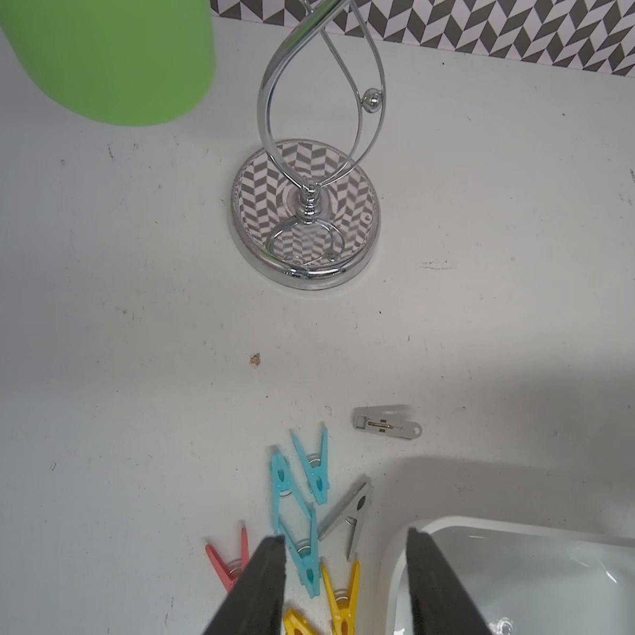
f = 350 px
fingertips to the light blue clothespin at pixel column 304, row 554 ... 21.6 cm
the red clothespin at pixel column 215, row 561 axial distance ahead of gripper ... 10.2 cm
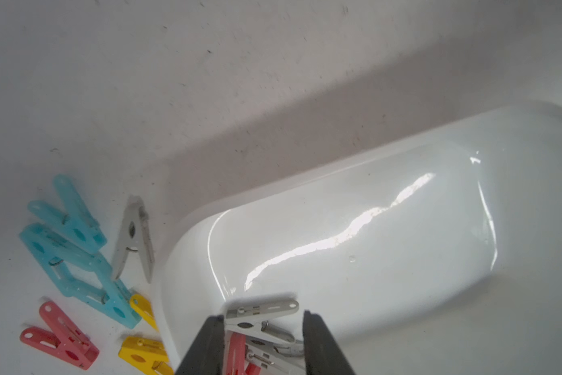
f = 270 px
fingertips to the light blue clothespin at pixel column 53, row 252 ... 17.6 cm
the grey clothespin at pixel column 133, row 240 axial distance ahead of gripper ... 9.6 cm
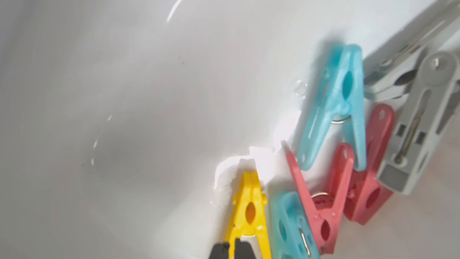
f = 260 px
fingertips to the light blue clothespin at pixel column 293, row 244 ... 5.7 cm
the yellow clothespin at pixel column 249, row 201 axial distance ahead of gripper ... 3.3 cm
